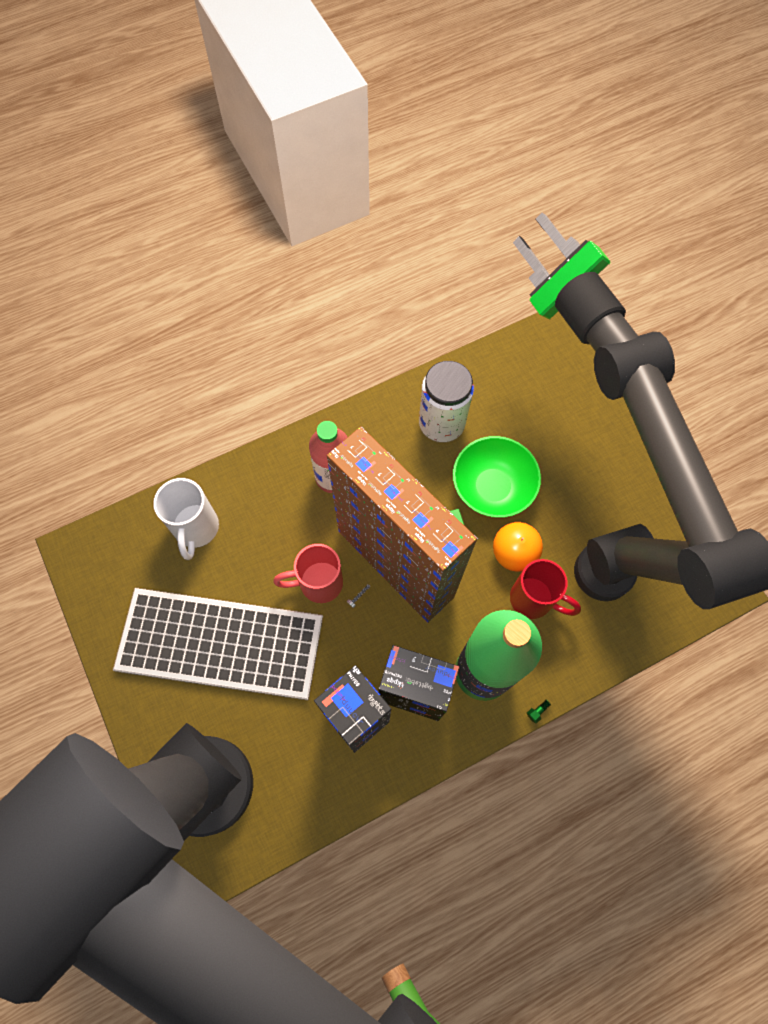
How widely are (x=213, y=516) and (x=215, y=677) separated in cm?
25.1

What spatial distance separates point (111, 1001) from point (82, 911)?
152.9cm

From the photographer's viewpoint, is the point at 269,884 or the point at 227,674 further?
the point at 269,884

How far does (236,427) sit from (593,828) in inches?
53.97

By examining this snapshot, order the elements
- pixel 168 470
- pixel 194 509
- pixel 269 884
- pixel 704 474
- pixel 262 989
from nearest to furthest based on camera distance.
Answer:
pixel 262 989, pixel 704 474, pixel 194 509, pixel 269 884, pixel 168 470

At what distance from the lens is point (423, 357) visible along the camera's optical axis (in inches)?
86.86

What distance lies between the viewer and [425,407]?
122.5 cm

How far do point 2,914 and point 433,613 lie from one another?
79.6cm

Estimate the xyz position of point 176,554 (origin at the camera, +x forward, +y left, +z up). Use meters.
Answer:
(1.236, 0.337, -0.069)

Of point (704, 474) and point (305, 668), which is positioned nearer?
point (704, 474)

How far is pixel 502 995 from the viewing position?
1.660m

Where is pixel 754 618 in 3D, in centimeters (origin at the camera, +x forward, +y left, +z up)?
(194.9, -94.8, -27.2)

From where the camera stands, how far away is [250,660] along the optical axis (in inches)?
45.74

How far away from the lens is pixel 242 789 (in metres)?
1.082

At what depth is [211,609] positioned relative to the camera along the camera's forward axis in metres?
1.188

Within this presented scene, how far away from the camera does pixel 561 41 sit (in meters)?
2.641

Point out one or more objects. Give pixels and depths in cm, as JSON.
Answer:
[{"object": "jar", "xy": [445, 401], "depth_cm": 117.6}]

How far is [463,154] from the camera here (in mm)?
2466
